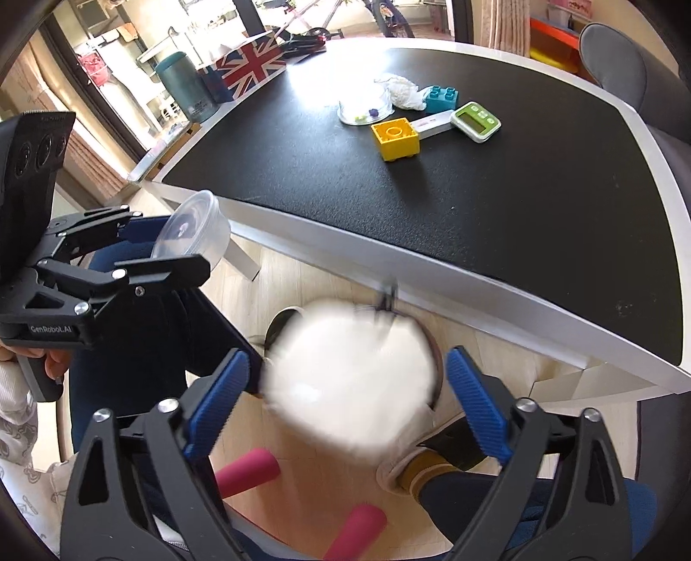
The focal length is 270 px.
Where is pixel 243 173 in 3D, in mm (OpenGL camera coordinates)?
(-107, 112, -249)

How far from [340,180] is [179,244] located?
13.3cm

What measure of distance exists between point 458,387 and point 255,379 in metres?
0.40

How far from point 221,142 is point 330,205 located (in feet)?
0.77

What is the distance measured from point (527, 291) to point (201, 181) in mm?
335

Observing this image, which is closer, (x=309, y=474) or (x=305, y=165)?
(x=305, y=165)

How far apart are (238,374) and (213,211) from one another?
0.09 meters

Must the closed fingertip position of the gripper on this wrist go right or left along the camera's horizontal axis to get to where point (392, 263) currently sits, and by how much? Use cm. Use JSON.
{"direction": "right", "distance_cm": 3.2}

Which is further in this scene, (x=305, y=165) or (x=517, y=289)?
(x=305, y=165)

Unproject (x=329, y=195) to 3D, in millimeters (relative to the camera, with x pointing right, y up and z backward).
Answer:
(-12, 66, -202)

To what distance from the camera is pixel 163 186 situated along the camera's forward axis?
31.0 centimetres

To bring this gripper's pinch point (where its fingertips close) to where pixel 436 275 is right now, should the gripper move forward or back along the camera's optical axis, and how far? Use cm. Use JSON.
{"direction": "forward", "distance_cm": 3.9}

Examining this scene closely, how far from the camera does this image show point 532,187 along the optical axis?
6.41 inches

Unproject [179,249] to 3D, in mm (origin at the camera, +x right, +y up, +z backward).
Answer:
(-97, 18, -134)

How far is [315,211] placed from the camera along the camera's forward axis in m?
0.20

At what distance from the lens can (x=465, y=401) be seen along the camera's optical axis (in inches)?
3.47

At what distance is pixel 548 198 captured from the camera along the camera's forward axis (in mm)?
155

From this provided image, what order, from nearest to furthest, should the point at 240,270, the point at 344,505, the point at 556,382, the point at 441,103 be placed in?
the point at 441,103 → the point at 556,382 → the point at 344,505 → the point at 240,270

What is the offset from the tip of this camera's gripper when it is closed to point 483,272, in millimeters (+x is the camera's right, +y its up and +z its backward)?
(83, 41, -17)

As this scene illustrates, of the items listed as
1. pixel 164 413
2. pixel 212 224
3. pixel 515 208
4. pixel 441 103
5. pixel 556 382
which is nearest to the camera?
pixel 164 413

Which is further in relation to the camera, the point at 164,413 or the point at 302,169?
the point at 302,169

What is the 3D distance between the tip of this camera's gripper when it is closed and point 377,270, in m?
0.09

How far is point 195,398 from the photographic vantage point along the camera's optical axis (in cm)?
7.1

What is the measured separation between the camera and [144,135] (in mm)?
1410

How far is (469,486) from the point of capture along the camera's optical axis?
223mm

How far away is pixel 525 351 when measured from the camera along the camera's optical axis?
1.611 feet

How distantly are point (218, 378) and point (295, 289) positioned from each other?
0.62 m
